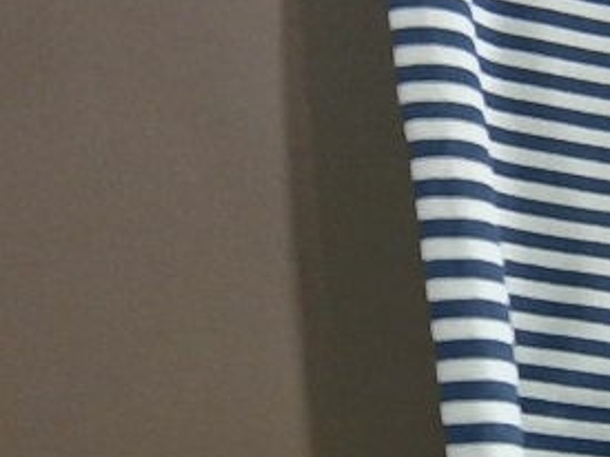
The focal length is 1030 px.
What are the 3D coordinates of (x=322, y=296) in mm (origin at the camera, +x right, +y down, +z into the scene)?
(3, 13, 196)

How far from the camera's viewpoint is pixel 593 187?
0.20 meters

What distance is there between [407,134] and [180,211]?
4.6 centimetres

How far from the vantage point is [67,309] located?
0.20 meters

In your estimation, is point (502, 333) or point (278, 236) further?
point (278, 236)

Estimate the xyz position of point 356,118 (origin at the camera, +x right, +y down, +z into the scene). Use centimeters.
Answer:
(1.0, -2.1, 20.3)

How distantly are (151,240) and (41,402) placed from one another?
0.115 feet

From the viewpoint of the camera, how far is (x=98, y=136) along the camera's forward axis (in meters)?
0.20

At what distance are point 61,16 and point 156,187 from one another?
37 mm

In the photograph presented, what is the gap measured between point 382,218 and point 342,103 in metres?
0.02

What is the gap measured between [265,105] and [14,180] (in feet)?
0.16

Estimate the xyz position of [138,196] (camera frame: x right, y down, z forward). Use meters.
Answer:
(-0.030, -0.006, 0.200)

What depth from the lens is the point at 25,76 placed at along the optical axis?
20.4cm

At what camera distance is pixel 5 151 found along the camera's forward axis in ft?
0.66

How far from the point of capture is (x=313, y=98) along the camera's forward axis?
0.670 feet

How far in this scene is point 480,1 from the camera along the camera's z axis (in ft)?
0.69

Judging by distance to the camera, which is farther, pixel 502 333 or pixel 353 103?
pixel 353 103

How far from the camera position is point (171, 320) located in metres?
0.20

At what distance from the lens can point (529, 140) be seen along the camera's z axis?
20.4 cm

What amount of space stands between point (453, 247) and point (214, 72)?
60 mm
